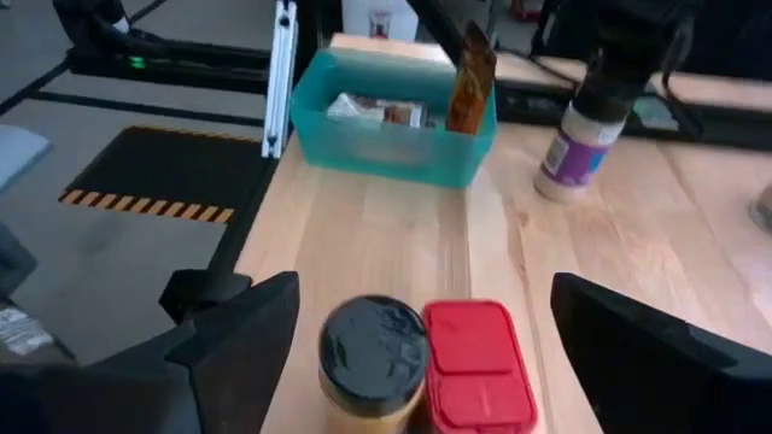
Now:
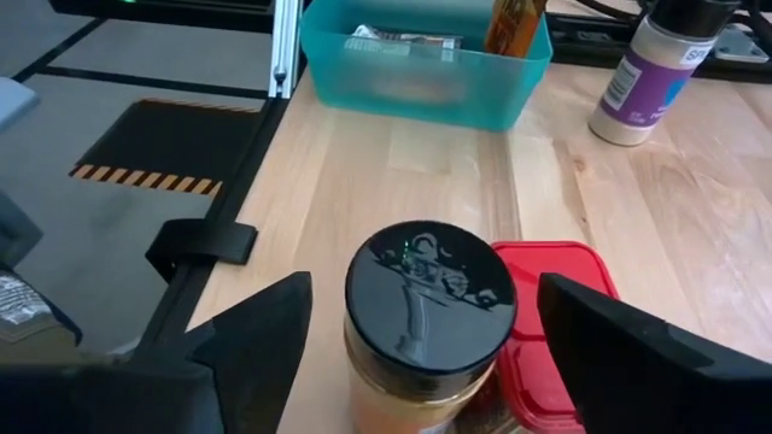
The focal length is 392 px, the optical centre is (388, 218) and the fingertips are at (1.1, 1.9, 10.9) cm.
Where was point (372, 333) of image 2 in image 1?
[334, 372]
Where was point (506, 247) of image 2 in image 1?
[436, 306]
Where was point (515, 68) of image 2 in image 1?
[467, 142]
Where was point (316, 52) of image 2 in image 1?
[303, 126]
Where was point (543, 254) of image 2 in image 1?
[466, 311]
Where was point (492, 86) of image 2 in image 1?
[450, 155]
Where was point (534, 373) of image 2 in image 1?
[451, 398]
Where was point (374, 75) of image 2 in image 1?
[352, 144]
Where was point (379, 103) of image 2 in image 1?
[357, 164]
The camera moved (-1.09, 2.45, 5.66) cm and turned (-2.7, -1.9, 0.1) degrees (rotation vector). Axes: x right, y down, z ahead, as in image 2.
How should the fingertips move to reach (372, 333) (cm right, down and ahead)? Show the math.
In image 1: (334, 372)
Lens distortion: small
Corrected for the turn = (334, 372) rotated by (2.7, 1.9, -0.1) degrees = (348, 351)
Parallax in x = 348 - 372 = -24 px
Pixels from centre = 348 - 388 = -40 px
Depth = (focal length * move right - pixels from centre * move ahead) / parallax = (392 * (-1.09) - (-40) * 5.66) / (-24) = (-427.28 - (-226.4)) / (-24) = -200.88 / (-24) = 8.4 cm
Right of the camera = (x - centre x) * depth / focal length = (372 - 388) * 8.4 / 392 = -0.3 cm
Down from the camera = (y - centre y) * depth / focal length = (333 - 218) * 8.4 / 392 = 2.5 cm
From the fingertips = (right, down, depth) - fingertips = (-0.3, 2.5, 8.4) - (1.1, 1.9, 10.9) = (-1.4, 0.6, -2.5) cm
Is that point where the fingertips would close? maybe
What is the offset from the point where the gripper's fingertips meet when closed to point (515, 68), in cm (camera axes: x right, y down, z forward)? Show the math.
In image 1: (467, 142)
Lens distortion: small
Corrected for the turn = (467, 142) rotated by (2.7, 1.9, -0.1) degrees = (481, 122)
Parallax in y = 122 - 68 = 54 px
Pixels from centre = 122 - 218 = -96 px
Depth = (focal length * move down - pixels from centre * move ahead) / parallax = (392 * 2.45 - (-96) * 5.66) / 54 = (960.4 - (-543.36)) / 54 = 1503.76 / 54 = 27.8 cm
Right of the camera ~ 9.1 cm
Down from the camera ~ -10.8 cm
From the fingertips = (right, down, depth) - fingertips = (9.1, -10.8, 27.8) - (1.1, 1.9, 10.9) = (8.0, -12.7, 16.9) cm
Is that point where the fingertips would close? no
